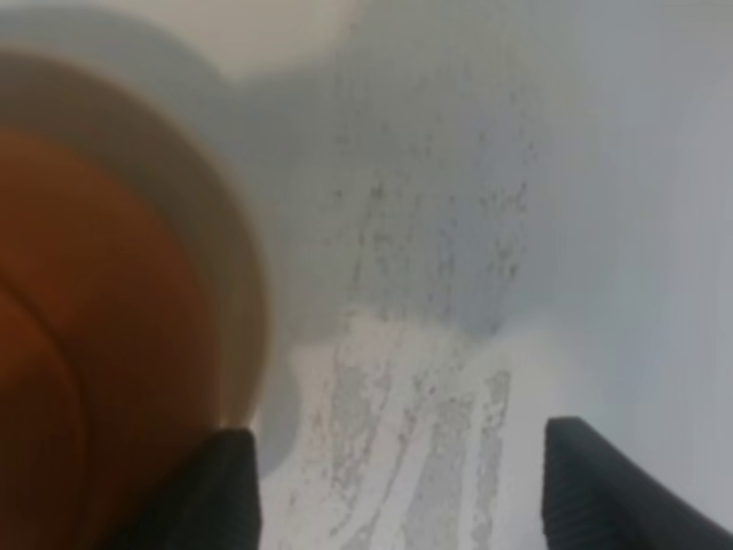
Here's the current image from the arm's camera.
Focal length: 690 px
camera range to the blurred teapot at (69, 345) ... 104 mm.
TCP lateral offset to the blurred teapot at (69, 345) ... Left by 49 mm.
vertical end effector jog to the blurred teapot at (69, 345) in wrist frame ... Up by 25 mm.
